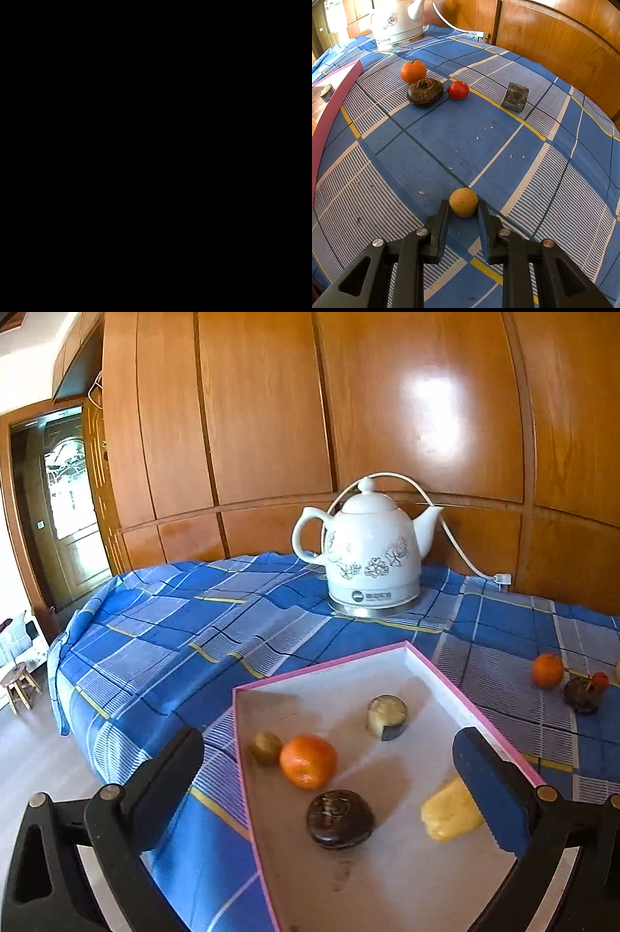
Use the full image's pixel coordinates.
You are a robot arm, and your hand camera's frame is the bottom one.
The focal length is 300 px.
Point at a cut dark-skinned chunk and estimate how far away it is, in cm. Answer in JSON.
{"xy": [387, 717], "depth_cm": 23.7}
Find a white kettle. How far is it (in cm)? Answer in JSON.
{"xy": [366, 551], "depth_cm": 39.3}
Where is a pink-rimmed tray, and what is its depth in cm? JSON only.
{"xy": [320, 668], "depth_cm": 30.0}
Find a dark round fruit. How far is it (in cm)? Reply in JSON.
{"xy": [339, 819], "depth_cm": 16.4}
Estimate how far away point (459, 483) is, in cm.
45.0
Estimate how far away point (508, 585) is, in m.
0.486
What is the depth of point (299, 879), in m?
0.147
